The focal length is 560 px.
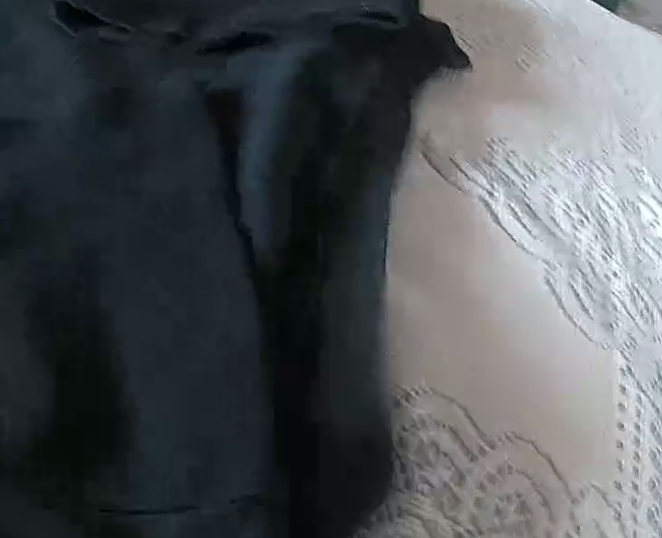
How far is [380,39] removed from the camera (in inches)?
8.98

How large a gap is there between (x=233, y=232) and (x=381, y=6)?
143mm

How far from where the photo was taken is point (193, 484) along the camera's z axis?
11.7cm

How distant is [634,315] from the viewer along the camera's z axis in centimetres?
17.5

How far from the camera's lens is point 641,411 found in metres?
0.153

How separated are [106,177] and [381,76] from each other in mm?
114

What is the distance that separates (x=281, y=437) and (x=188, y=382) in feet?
0.087

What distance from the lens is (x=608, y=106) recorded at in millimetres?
257

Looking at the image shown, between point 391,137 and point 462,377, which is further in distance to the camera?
point 391,137

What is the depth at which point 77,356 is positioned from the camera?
131 mm

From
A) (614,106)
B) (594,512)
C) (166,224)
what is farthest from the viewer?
(614,106)

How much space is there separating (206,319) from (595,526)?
0.391ft

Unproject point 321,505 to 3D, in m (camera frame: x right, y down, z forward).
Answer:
(-0.001, 0.054, 0.121)

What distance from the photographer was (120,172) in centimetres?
17.1

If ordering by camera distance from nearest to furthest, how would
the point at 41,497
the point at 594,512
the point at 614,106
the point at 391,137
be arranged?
the point at 41,497
the point at 594,512
the point at 391,137
the point at 614,106

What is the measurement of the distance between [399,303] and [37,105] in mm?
149

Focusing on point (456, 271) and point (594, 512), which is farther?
point (456, 271)

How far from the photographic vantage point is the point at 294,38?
8.46 inches

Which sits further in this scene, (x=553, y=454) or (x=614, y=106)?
(x=614, y=106)

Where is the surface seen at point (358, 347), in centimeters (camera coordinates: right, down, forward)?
(0.7, 2.0, 14.9)

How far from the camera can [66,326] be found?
136 millimetres

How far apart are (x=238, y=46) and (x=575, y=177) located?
0.142 metres

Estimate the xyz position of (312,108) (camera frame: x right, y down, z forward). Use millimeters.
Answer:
(-4, -57, 194)
